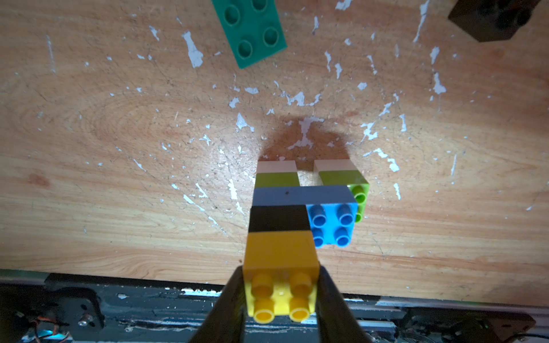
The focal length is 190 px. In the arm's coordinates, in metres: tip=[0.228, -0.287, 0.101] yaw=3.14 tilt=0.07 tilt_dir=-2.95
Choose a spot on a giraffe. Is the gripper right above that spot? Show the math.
Giraffe: pixel (297, 208)
Where the gripper would land: (278, 275)
Gap right in the image: about 0.013 m
Gap up in the image: about 0.019 m
Image right, in the arm's axes = (cos(yaw), sin(yaw)) = (cos(3.14), sin(3.14)) = (-1.000, 0.002)
Image up, in the arm's axes = (-sin(yaw), cos(yaw)) = (-0.002, -1.000)
Move = gap right * image right + gap up * image up = 0.013 * (-1.000, 0.002) + 0.019 * (-0.002, -1.000) = (-0.013, -0.019) m
Goal = tip + move = (0.228, -0.287) + (-0.013, -0.019) = (0.215, -0.306) m
Length of the move = sqrt((-0.013)^2 + (-0.019)^2) = 0.023 m
Lined up (within 0.02 m)? 0.023 >= 0.02, so no
